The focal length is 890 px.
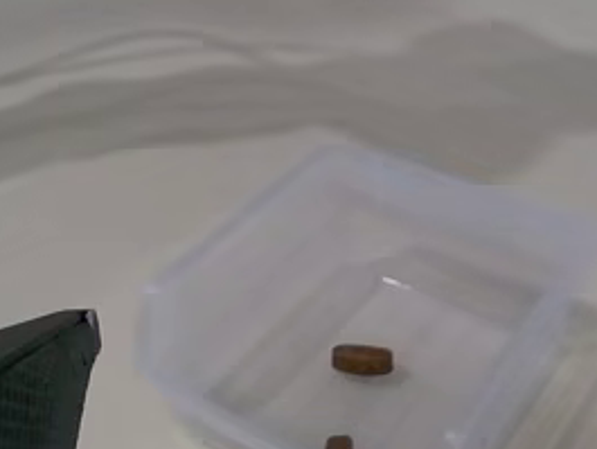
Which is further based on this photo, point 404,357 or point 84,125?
point 84,125

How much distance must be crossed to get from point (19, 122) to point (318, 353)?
215 mm

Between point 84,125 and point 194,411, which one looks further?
point 84,125

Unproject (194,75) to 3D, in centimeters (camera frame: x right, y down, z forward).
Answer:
(-5.3, -7.6, 46.0)

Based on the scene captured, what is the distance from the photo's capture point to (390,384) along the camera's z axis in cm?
28.9

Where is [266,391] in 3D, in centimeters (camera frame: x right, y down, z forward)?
(-1.0, 5.5, 29.1)

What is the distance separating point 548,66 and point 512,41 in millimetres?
31

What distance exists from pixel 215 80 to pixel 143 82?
0.121 ft

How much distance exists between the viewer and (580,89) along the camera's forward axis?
428 millimetres

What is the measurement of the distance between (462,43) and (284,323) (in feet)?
0.735

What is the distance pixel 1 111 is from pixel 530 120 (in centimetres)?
25.6

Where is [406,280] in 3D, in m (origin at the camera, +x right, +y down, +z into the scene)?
(0.040, 0.021, 0.326)

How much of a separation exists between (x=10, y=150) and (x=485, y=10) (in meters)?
0.268

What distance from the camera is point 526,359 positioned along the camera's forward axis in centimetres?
26.3

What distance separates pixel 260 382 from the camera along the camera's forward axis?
295 millimetres

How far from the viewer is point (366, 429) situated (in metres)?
0.275

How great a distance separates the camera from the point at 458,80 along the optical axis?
0.444 metres

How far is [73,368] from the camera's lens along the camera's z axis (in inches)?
3.84

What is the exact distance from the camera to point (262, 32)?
49.5cm

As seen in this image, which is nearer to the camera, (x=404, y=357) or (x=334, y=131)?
(x=404, y=357)

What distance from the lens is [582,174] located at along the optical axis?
0.371 meters
